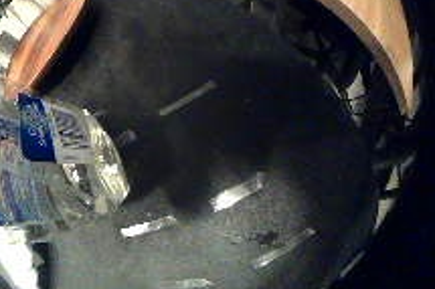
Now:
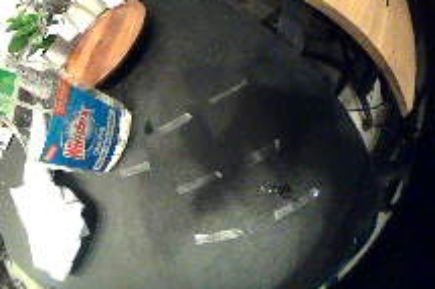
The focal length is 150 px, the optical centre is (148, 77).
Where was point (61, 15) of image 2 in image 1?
[6, 9]
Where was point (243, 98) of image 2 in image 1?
[216, 103]
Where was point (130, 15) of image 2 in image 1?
[75, 1]
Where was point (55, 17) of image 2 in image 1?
[0, 11]
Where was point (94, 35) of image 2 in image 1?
[37, 28]
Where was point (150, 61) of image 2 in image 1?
[94, 56]
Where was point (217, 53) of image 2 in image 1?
[177, 40]
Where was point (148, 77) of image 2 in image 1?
[90, 77]
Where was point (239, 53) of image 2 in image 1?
[207, 39]
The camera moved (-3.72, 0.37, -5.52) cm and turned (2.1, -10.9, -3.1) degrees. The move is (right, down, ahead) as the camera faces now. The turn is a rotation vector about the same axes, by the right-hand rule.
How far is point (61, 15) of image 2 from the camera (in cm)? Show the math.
Match in image 1: (6, 9)
Lens distortion: too large to triangulate
Depth by eye ≈ 38.6 cm
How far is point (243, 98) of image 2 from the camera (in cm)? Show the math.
Match in image 1: (216, 103)
Lens distortion: too large to triangulate
Depth by eye ≈ 15.1 cm
